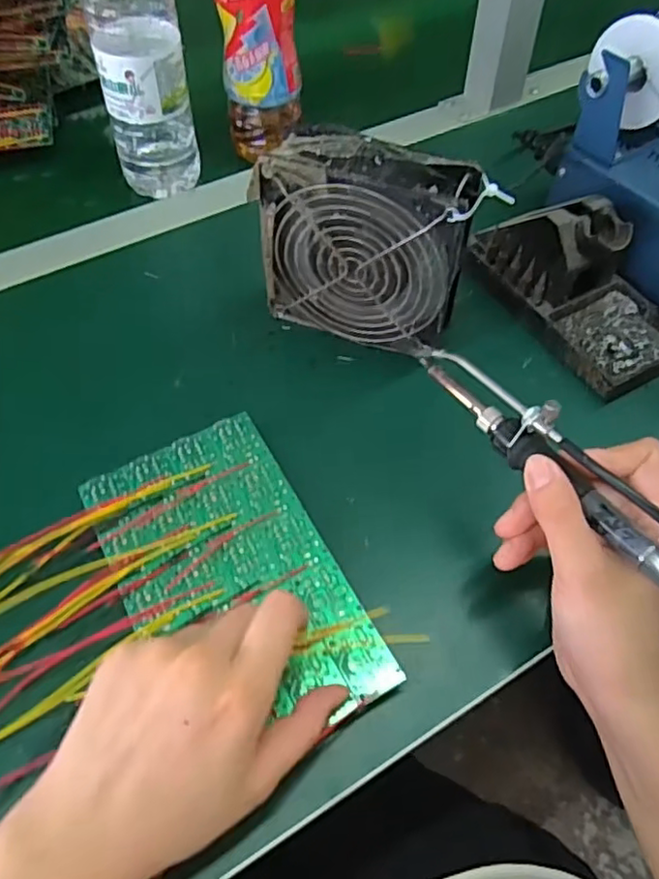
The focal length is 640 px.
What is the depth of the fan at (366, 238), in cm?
39.7
